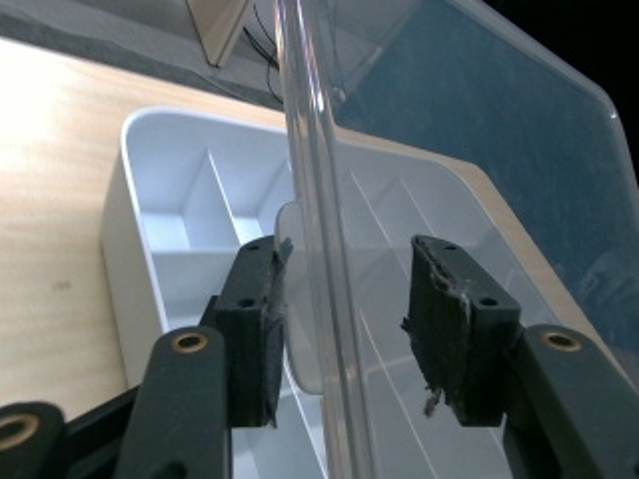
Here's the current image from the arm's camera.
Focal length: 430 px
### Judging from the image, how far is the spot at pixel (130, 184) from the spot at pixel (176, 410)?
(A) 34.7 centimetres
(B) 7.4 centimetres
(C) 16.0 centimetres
(C)

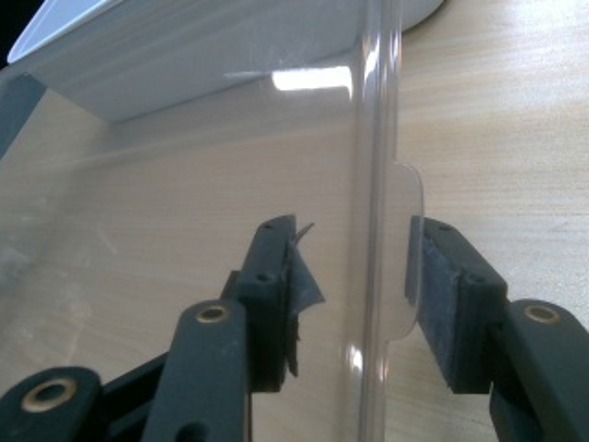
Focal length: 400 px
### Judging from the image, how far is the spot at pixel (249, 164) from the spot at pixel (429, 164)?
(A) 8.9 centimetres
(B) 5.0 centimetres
(A)

